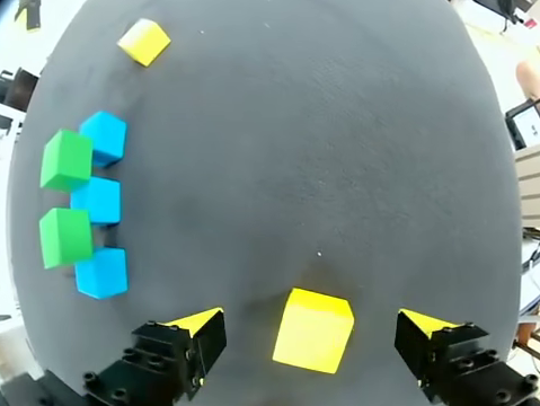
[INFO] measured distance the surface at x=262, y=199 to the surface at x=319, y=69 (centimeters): 9
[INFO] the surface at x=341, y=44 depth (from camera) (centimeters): 13
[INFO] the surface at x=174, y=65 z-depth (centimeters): 16
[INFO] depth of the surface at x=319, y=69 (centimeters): 13
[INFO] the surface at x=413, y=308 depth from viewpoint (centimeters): 11
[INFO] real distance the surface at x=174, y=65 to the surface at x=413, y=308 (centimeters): 24
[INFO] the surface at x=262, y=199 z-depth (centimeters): 13
